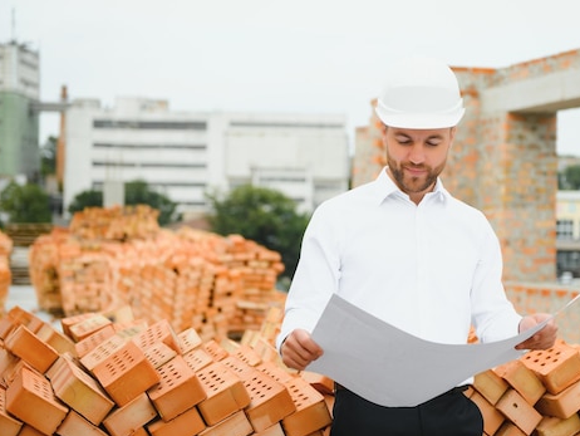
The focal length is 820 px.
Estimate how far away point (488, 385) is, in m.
3.209
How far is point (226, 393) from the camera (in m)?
2.967
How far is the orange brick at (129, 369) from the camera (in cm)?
287.7
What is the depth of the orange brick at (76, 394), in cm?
285.4
